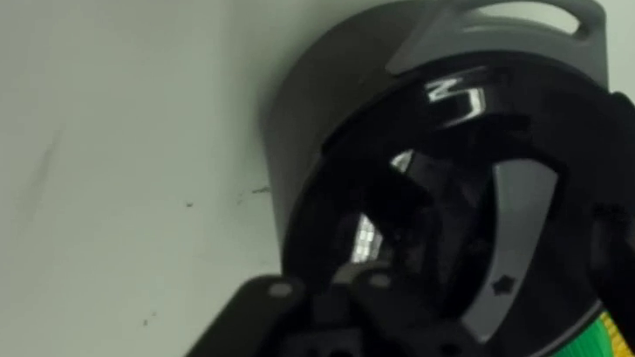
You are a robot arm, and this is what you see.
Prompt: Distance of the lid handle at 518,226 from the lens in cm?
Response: Depth: 16.7 cm.

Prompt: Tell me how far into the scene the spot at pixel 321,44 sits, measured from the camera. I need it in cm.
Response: Somewhere near 22.3 cm.

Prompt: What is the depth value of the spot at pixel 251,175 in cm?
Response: The depth is 25.4 cm.

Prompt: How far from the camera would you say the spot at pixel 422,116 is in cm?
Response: Around 14.9 cm.

